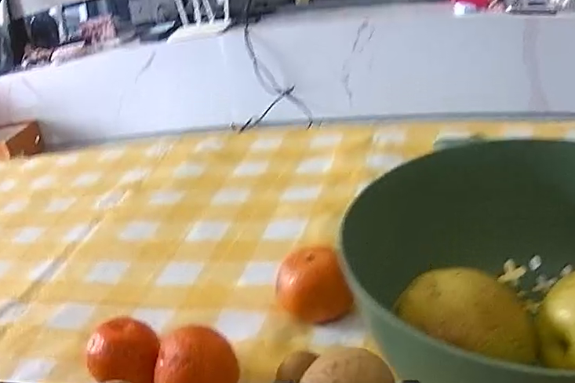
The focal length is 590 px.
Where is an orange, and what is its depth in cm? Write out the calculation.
Location: (198, 365)
Endpoints: (155, 370), (239, 370)
Span in pixels = 239 − 155 = 84 px
Actual span ≈ 4.1 cm
Distance from the camera = focal length × actual span / span in pixels = 590 × 4.1 / 84 = 28.8 cm
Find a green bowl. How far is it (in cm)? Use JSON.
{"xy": [485, 202], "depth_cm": 33.7}
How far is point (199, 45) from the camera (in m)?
1.704
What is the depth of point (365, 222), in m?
0.287
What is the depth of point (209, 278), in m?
0.389
